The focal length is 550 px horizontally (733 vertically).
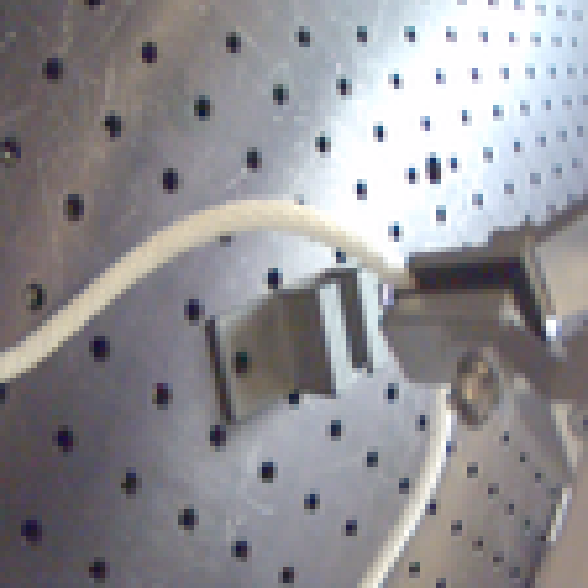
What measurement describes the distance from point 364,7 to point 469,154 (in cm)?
8.6

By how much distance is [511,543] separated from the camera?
303 mm

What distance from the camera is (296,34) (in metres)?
0.214

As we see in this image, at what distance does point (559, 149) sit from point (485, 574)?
218 millimetres

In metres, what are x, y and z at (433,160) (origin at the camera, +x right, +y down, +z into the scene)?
(0.069, -0.050, 0.267)

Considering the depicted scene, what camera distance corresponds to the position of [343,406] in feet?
0.732

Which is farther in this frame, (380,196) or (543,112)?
(543,112)

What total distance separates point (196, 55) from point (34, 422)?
10.8cm

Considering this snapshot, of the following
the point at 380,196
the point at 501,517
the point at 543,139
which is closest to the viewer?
the point at 380,196

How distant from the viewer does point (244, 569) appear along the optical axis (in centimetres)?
19.3

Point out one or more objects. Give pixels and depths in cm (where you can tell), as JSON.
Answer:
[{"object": "silver-grey fixture", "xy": [301, 349], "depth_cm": 19.6}, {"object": "white cable", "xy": [133, 275]}]

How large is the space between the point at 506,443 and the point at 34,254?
25.8 centimetres

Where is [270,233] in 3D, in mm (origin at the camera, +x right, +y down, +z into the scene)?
(-9, -17, 203)

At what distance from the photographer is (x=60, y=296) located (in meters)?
0.157

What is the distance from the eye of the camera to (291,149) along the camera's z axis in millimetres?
210

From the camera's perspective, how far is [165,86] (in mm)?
179

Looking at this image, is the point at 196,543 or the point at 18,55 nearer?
the point at 18,55

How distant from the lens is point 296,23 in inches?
8.40
